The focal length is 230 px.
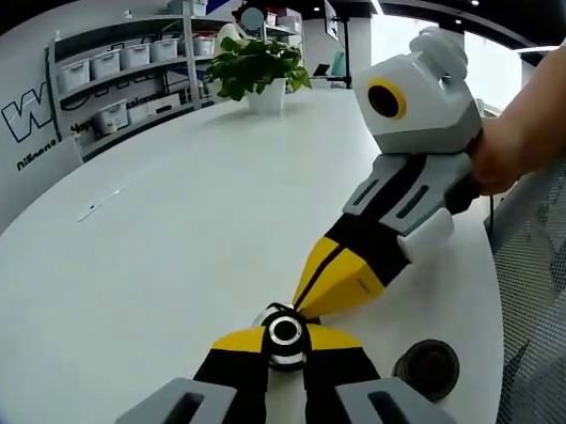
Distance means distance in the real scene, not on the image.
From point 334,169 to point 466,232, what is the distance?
206 millimetres

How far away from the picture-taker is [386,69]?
102 mm

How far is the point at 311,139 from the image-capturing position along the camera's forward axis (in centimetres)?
45.7

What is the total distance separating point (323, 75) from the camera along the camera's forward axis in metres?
1.821

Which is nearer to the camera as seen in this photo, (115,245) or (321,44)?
(115,245)

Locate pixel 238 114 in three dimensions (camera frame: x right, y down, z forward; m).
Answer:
(-0.167, -0.361, 0.776)

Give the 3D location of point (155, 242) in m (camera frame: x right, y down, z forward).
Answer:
(-0.143, 0.032, 0.222)

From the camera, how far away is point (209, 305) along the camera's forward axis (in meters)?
0.157

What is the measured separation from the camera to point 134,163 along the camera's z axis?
47.9 cm

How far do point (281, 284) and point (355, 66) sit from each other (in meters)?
5.302

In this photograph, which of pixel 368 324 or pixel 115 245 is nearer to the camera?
pixel 368 324

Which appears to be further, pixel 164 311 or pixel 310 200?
pixel 310 200

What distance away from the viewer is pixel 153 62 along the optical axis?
1573mm

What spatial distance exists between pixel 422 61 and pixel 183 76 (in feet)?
9.894

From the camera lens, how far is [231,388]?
5.4cm

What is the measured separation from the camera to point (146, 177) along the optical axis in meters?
0.382

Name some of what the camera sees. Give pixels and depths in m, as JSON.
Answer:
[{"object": "metal wheel", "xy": [285, 332], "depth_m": 0.119}]

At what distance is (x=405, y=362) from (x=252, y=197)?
239 millimetres
